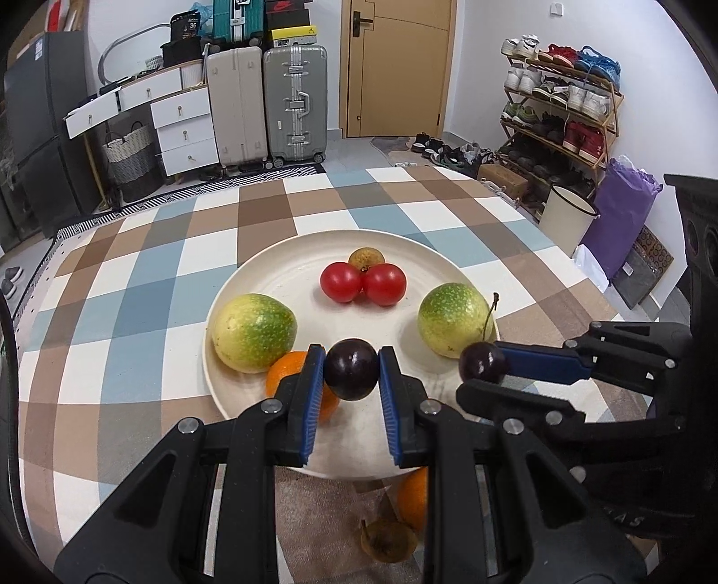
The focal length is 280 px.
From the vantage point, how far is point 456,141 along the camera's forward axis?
224.1 cm

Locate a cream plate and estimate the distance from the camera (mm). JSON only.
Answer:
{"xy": [269, 255], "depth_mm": 253}

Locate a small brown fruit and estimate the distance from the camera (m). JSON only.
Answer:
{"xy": [366, 257], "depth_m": 0.246}

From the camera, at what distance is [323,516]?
12.5cm

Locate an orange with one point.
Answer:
(284,371)

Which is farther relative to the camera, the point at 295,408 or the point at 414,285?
the point at 414,285

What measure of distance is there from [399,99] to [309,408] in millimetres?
2598

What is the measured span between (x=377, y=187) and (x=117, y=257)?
419 millimetres

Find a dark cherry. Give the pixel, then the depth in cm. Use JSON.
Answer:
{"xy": [351, 382], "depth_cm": 11.3}

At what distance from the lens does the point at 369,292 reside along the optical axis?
0.230 metres

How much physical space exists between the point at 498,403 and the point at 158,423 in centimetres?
22.9

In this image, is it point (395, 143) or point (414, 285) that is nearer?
point (414, 285)

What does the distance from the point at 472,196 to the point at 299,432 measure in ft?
1.538

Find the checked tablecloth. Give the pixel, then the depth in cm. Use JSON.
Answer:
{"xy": [135, 291], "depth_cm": 24.8}

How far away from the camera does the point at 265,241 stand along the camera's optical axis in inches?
12.38

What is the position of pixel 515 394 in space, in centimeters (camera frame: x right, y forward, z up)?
(7.3, 9.9, -4.9)

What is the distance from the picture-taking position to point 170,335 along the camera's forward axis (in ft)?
0.701

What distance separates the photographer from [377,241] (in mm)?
278

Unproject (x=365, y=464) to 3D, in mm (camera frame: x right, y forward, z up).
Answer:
(9, 142, -111)

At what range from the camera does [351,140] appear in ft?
7.203

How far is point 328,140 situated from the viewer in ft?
7.101

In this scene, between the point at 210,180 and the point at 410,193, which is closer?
the point at 410,193
